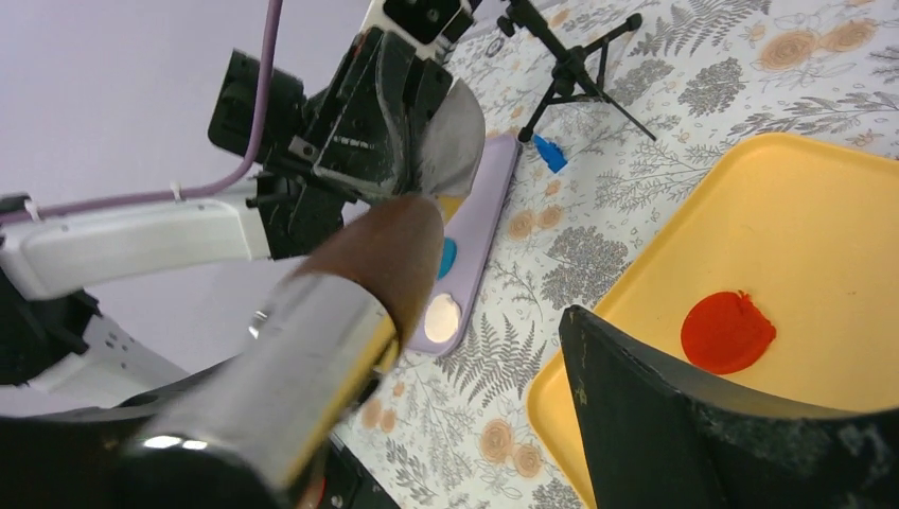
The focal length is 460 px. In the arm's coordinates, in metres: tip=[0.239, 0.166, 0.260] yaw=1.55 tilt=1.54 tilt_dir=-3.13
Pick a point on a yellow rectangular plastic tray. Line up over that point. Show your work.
Yellow rectangular plastic tray: pixel (781, 232)
Spot straight below the gripper: (734, 458)
Gap right in the image ≈ 0.083 m
Gap up in the image ≈ 0.139 m
Image right, in the arm's axes = (cos(yaw), sin(yaw)) = (cos(1.55), sin(1.55)) = (0.021, 1.000)
Image up, in the arm's axes = (-sin(yaw), cos(yaw)) = (-1.000, 0.021)
Move = gap right * image right + gap up * image up = 0.083 * (0.021, 1.000) + 0.139 * (-1.000, 0.021) = (-0.137, 0.086) m
Target = tip + move = (0.239, 0.166) + (-0.137, 0.086) = (0.102, 0.252) m
Length of the move = sqrt((-0.137)^2 + 0.086^2) = 0.162 m
Lined up before moving (within 0.02 m)? 0.162 >= 0.02, so no
